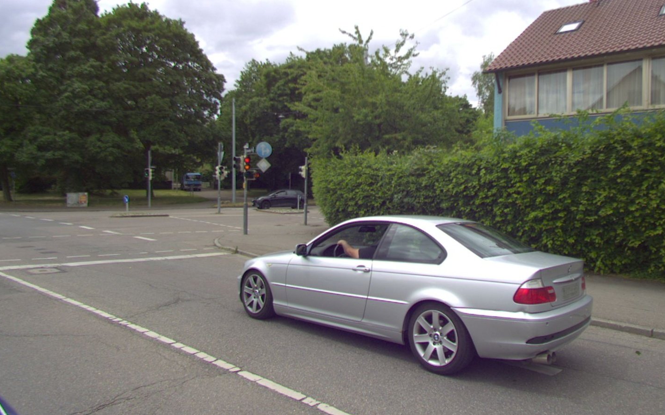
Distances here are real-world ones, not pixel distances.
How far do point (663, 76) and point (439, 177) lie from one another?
818 centimetres

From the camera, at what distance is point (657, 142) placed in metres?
7.39

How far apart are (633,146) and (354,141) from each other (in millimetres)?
8750

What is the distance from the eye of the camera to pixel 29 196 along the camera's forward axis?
4641 cm

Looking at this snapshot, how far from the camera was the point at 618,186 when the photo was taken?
25.6 feet

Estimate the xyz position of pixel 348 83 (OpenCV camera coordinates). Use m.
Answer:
(0.63, -4.62, 17.54)

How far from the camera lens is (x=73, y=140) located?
1445 inches

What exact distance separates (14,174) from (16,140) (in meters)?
10.7

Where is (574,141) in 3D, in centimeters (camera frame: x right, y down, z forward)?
(473, -124, 864)

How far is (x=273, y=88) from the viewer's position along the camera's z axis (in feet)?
141

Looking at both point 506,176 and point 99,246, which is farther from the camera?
point 99,246

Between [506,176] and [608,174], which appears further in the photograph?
[506,176]

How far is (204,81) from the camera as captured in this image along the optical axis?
4243cm

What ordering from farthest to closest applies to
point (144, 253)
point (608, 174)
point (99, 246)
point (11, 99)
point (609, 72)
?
point (11, 99) > point (609, 72) > point (99, 246) > point (144, 253) > point (608, 174)

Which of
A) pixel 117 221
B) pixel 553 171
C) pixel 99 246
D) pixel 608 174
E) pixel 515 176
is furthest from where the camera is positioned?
pixel 117 221

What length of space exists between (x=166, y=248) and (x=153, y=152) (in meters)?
36.8

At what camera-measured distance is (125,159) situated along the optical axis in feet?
153

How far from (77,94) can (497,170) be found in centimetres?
3635

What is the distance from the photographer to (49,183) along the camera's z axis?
58.8 meters

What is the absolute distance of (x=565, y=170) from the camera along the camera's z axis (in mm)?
8516

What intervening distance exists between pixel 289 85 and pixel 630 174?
3515cm

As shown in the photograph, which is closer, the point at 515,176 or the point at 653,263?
the point at 653,263

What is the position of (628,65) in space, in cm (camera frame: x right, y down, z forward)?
(918, -428, 1351)
